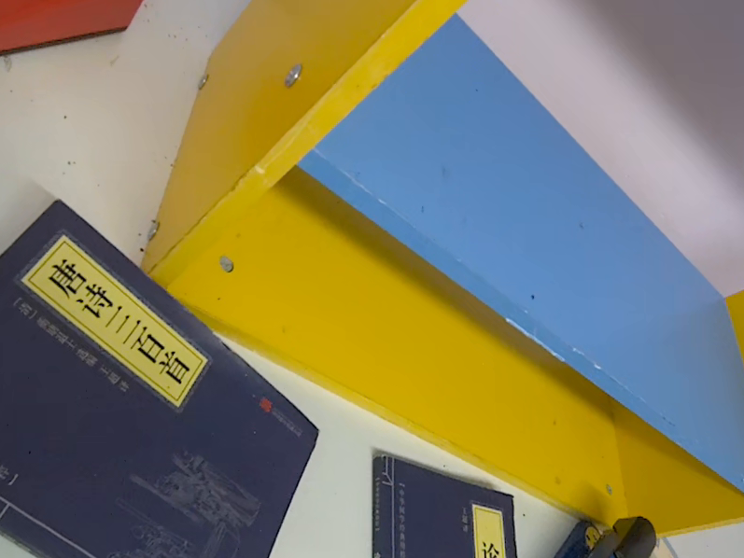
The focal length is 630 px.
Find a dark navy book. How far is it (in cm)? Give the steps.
Location: (67, 405)
Edge pixels: (27, 548), (179, 304)
Span in the image = sqrt((179 - 27)^2 + (548 - 304)^2) = 287 px
Real span: about 13.5 cm
Distance from the camera = focal length * real span / span in the image = 630 * 13.5 / 287 = 29.6 cm
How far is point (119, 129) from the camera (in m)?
0.38
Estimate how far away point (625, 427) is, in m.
0.65
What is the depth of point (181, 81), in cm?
43.4
